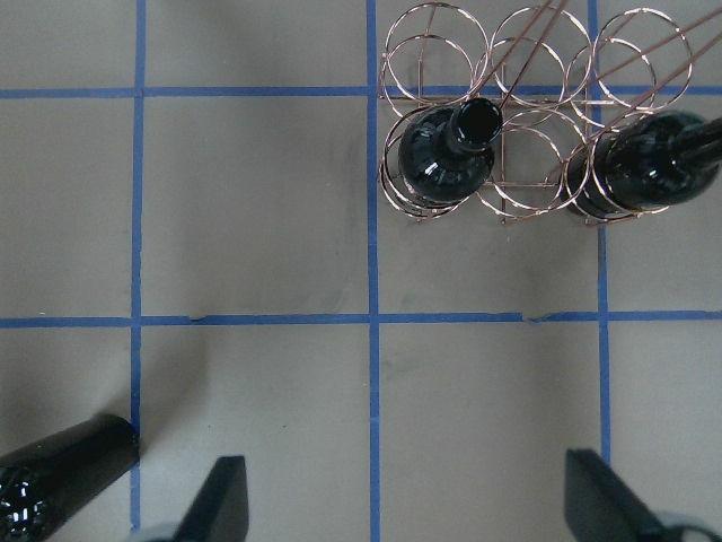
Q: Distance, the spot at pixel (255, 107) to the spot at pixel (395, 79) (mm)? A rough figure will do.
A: 145
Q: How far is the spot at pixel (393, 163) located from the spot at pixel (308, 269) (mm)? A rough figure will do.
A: 139
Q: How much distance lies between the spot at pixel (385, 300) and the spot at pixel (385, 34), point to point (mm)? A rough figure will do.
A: 272
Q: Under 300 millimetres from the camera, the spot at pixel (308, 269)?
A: no
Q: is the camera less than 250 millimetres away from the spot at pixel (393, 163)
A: no
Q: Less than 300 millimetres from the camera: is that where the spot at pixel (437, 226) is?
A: no
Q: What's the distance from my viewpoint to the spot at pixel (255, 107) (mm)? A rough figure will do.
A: 533
